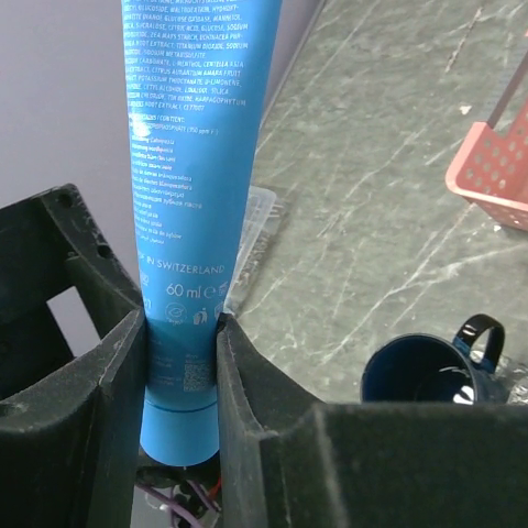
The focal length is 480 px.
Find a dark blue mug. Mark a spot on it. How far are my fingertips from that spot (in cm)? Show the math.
Where the fingertips would meet: at (181, 322), depth ≈ 14.9 cm
Dark blue mug: at (422, 369), depth ≈ 41.2 cm
Forward = object depth - fingertip depth = 41.2 - 14.9 = 26.3 cm
Right of the fingertips ≈ 19.9 cm
Down from the fingertips ≈ 7.4 cm
Total distance = sqrt(forward^2 + right^2 + down^2) = sqrt(26.3^2 + 19.9^2 + 7.4^2) = 33.8 cm
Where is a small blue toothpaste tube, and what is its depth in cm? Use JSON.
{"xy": [199, 43], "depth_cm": 10.4}
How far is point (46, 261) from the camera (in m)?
0.235
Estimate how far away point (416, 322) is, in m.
0.468
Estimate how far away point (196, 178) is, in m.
0.116
